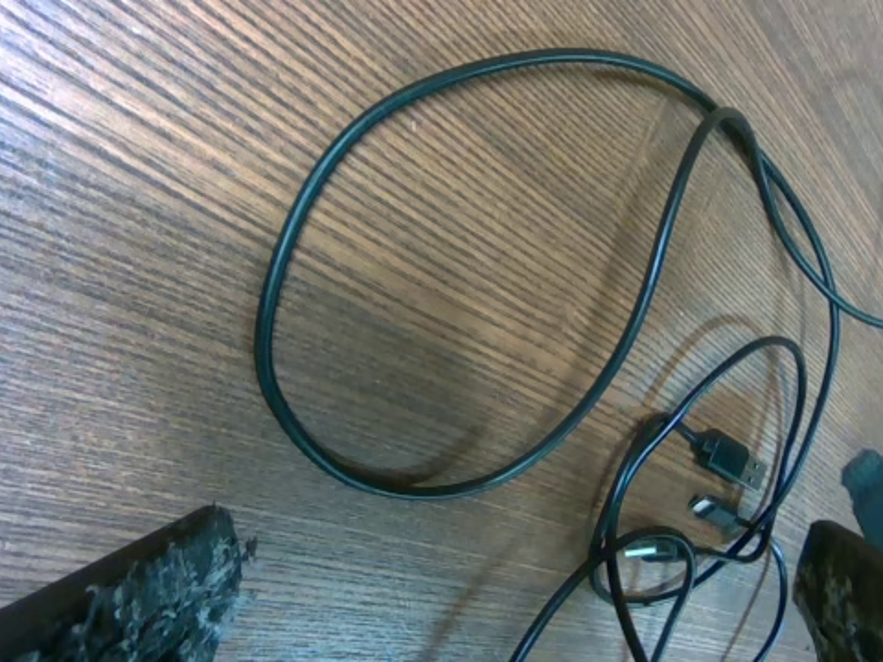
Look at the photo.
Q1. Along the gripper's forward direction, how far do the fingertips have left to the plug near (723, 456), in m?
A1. 0.118 m ahead.

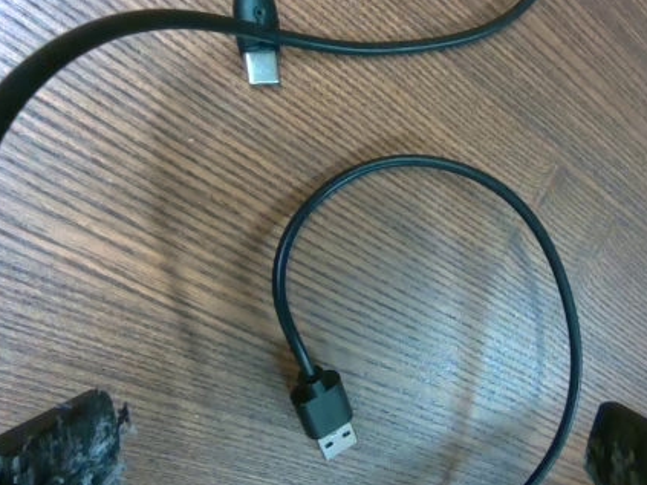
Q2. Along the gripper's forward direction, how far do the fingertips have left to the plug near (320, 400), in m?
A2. 0.037 m ahead.

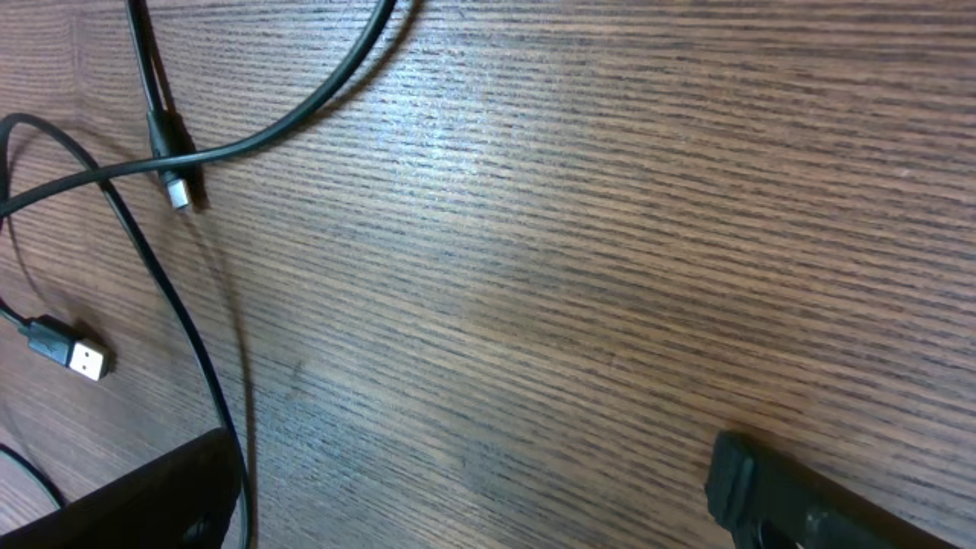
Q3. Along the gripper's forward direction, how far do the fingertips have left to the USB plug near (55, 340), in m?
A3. 0.082 m ahead.

